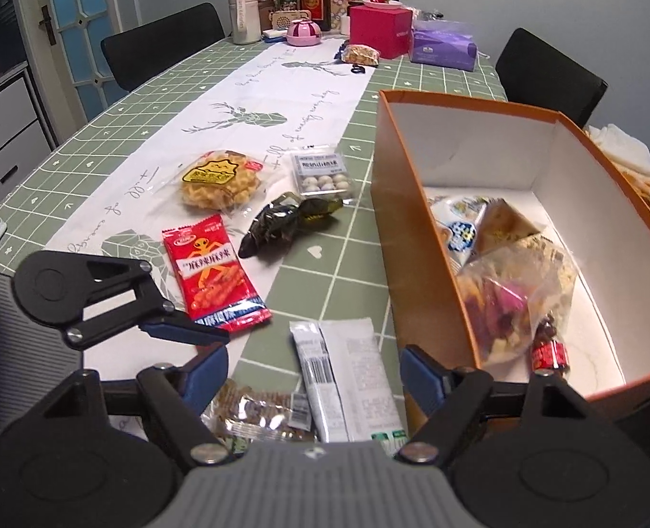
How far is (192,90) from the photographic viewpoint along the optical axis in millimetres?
621

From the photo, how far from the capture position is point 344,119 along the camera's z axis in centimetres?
50.6

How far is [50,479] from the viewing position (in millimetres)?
37

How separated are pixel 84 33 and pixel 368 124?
5.602ft

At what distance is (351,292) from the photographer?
0.298 m

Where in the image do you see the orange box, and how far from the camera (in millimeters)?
[474,103], 312 millimeters

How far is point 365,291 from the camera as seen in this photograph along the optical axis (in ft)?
0.982

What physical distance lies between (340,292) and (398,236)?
72 millimetres

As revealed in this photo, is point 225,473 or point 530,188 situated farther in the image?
point 530,188

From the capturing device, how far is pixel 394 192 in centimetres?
26.4

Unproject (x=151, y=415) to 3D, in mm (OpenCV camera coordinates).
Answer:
(-38, 34, 68)

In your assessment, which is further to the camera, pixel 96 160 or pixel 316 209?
pixel 96 160

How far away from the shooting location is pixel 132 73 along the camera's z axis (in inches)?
28.59

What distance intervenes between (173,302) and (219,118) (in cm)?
35.3

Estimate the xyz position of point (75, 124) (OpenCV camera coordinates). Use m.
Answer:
(-1.493, -0.848, 1.660)

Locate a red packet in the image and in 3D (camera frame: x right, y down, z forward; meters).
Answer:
[214, 272], at (-0.095, 0.008, 0.300)

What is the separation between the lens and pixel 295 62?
2.320 ft

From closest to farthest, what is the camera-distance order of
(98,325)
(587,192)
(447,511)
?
(447,511), (98,325), (587,192)

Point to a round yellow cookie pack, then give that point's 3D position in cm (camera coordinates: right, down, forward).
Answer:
(218,179), at (-10.9, -8.7, 35.3)

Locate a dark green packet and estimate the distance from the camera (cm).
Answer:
[283,225], 30.7 cm

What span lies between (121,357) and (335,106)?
1.547 feet

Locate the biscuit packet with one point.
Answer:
(254, 411)

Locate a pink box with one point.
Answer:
[381, 31]
